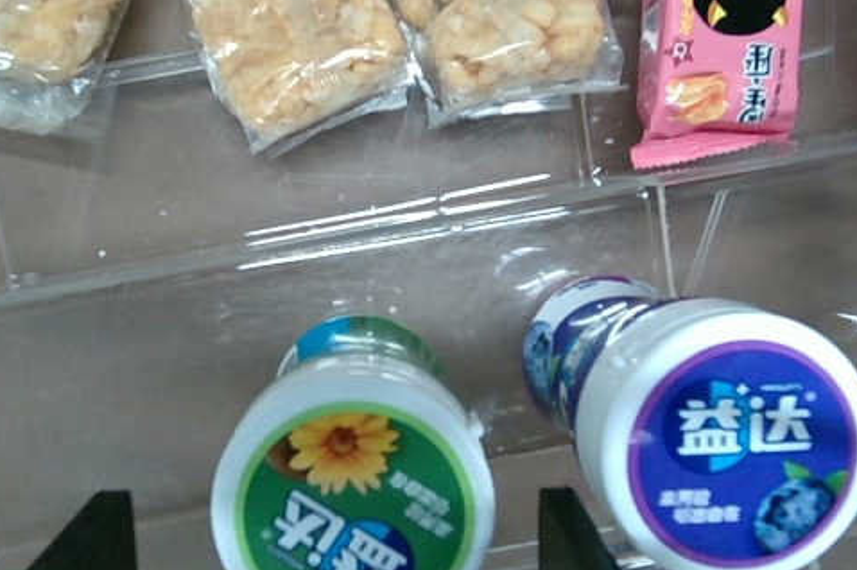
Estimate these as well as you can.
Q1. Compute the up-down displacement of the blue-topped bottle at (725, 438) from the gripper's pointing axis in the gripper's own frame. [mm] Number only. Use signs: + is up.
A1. 22

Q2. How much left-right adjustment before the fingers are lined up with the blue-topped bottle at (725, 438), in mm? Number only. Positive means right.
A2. 74

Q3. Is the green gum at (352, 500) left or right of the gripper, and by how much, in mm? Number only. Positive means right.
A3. 3

